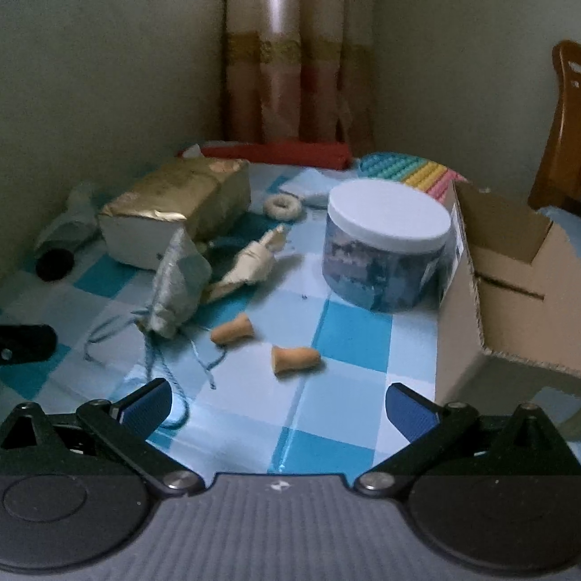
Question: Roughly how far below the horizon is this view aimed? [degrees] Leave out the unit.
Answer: 42

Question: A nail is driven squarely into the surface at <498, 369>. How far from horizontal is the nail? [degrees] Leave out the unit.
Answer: 0

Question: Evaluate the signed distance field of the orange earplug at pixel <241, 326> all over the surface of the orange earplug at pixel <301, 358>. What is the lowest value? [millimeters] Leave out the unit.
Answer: 21

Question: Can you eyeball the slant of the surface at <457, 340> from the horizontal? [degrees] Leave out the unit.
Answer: 89

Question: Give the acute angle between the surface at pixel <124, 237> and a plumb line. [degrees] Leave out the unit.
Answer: 2

